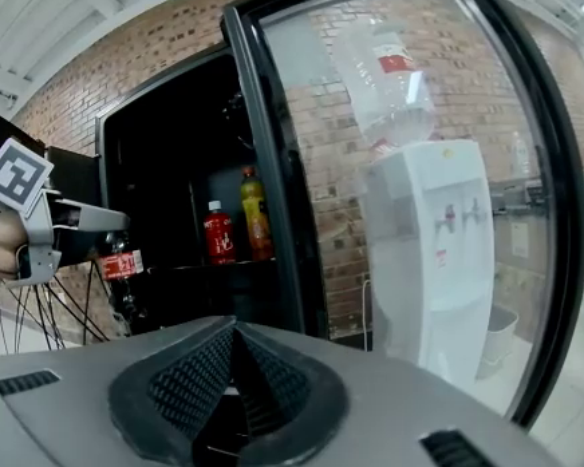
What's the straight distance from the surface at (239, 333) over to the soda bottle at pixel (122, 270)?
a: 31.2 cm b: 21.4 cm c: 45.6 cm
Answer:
b
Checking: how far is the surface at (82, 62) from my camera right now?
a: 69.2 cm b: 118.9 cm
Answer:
a
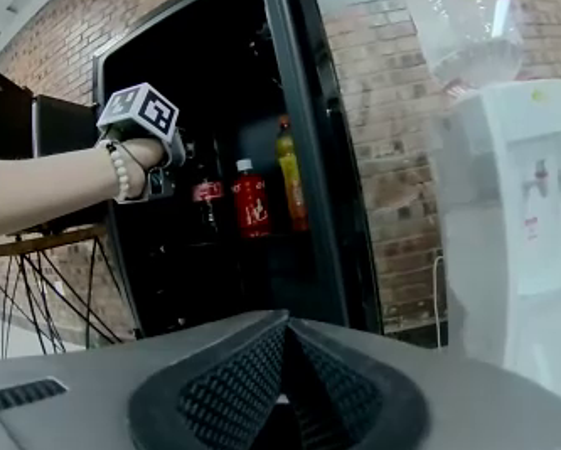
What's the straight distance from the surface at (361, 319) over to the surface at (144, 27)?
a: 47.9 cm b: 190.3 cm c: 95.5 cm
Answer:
a
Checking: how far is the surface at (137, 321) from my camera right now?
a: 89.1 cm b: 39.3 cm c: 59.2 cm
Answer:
b
